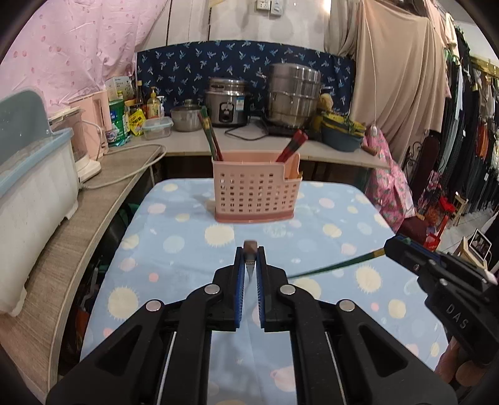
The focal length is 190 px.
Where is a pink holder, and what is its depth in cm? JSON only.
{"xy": [255, 194], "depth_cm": 39.3}
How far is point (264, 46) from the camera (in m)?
0.882
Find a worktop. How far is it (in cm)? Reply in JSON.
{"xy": [175, 250], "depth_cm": 34.9}
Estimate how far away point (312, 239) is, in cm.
39.7
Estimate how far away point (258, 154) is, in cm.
41.0
